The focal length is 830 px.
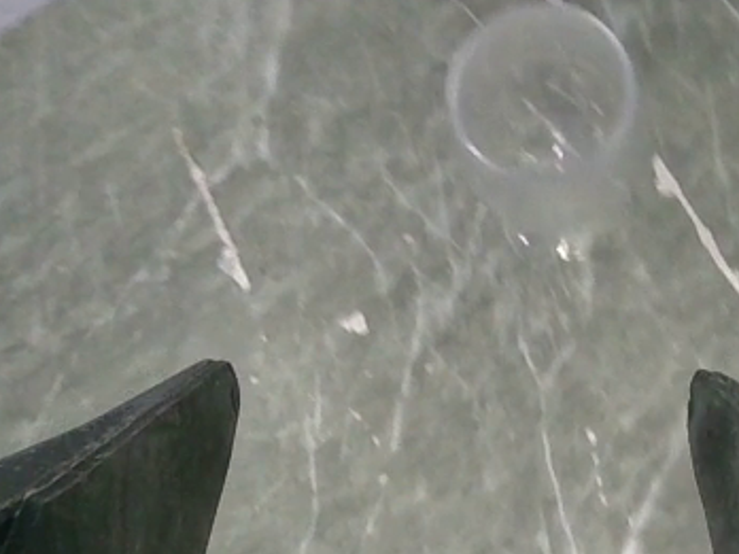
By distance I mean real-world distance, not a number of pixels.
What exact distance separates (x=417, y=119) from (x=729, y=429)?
13.82 inches

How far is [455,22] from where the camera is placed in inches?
17.91

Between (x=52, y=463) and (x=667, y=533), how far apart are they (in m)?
0.354

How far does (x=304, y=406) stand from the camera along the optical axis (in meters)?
0.446

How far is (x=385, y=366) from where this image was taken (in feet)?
1.435

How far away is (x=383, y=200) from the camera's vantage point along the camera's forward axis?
45.1 centimetres

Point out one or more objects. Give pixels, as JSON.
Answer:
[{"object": "clear glass", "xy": [540, 126]}]

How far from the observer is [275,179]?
47.0 cm

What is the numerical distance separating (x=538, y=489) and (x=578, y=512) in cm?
2.3

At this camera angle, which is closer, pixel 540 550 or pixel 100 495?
pixel 100 495

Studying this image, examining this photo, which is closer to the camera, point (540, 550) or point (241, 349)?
point (540, 550)

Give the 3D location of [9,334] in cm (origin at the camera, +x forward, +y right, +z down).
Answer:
(50.1, -20.4, 3.3)

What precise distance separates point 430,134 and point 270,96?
0.096 meters

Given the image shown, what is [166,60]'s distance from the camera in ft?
1.640

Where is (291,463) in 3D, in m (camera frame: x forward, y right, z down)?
(0.444, -0.040, 0.098)

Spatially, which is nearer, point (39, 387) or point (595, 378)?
point (595, 378)

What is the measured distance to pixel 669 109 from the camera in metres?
0.416

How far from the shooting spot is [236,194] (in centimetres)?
47.5
